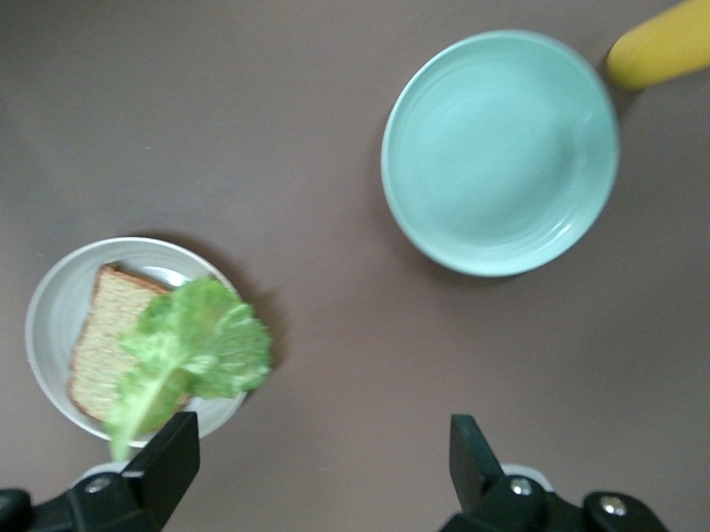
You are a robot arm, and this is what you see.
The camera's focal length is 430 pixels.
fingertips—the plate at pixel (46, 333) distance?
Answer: 0.346 m
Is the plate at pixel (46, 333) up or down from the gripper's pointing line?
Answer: down
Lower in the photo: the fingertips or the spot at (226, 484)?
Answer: the spot at (226, 484)
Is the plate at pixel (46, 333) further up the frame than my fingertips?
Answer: yes
